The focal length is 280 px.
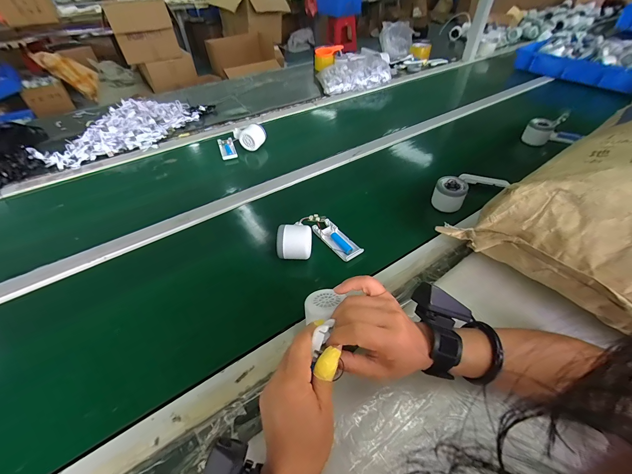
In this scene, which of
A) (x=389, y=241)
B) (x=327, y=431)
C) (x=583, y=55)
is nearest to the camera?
(x=327, y=431)

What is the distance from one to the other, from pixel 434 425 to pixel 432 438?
0.50 inches

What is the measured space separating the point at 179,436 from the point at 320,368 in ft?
0.632

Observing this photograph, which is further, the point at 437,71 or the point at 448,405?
the point at 437,71

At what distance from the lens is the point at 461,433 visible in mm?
316

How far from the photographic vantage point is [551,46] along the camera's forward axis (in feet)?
3.620

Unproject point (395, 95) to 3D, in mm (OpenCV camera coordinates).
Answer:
(385, -685, 1363)

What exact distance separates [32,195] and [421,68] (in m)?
1.418

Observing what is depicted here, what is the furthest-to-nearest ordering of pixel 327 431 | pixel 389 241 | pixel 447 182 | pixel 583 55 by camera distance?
pixel 583 55 → pixel 389 241 → pixel 447 182 → pixel 327 431

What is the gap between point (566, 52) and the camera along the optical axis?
1047 mm

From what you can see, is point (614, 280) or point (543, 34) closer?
point (614, 280)

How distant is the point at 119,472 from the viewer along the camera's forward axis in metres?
0.293

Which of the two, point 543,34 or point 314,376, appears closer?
point 314,376

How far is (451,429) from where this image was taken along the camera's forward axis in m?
0.318

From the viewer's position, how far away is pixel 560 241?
328 mm

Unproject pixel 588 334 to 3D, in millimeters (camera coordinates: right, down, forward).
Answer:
(360, 128, 371)

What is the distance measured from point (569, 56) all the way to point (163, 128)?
4.812 feet

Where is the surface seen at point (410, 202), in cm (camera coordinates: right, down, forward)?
(20.9, -7.6, 62.3)

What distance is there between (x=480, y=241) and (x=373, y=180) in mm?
280

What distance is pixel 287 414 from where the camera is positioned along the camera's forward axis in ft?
0.802

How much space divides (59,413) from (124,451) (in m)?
0.410

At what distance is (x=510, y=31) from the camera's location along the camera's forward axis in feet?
4.807

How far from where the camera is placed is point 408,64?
120.9 cm
